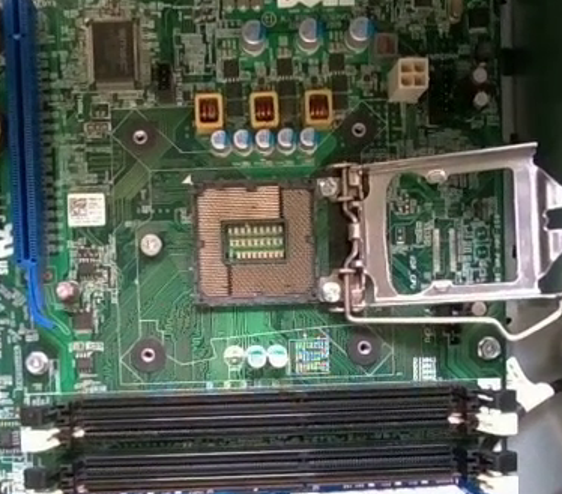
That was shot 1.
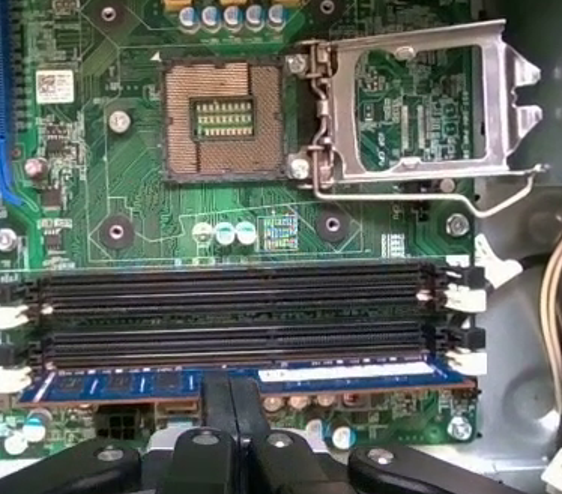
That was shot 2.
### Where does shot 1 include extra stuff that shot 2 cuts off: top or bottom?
top

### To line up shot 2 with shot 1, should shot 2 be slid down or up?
down

